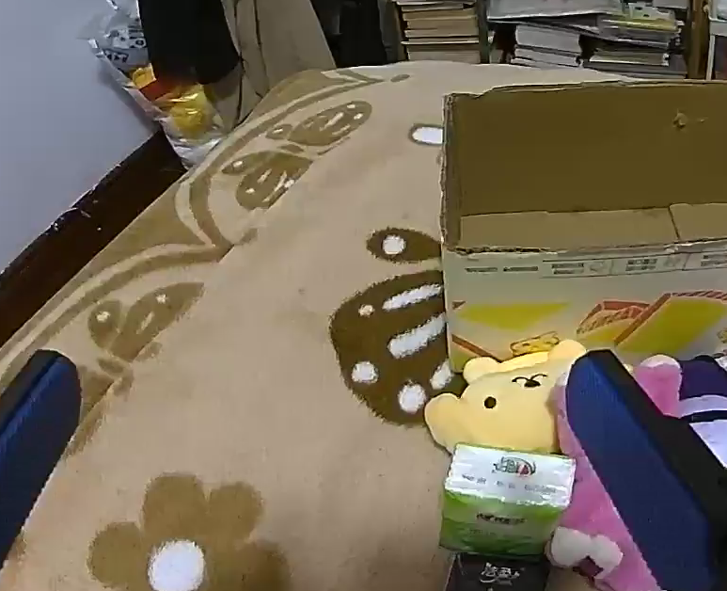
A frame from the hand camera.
Estimate the distance that separates the green tissue pack at <507, 502> and the yellow bear plush at <507, 403>. Answer in a sentence.
Answer:
The distance is about 7.3 centimeters.
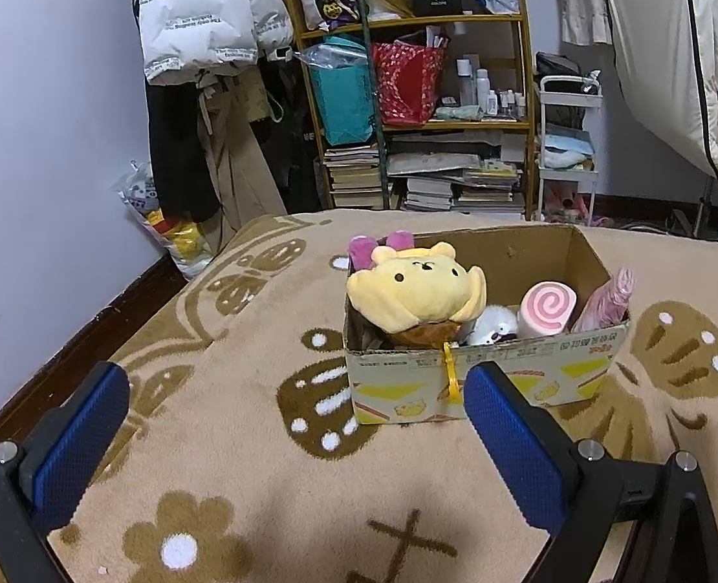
Estimate the distance that separates the point at <473, 132> and the yellow bear plush at <410, 291>. Answer in a sentence.
Answer:
The distance is about 104.6 centimeters.
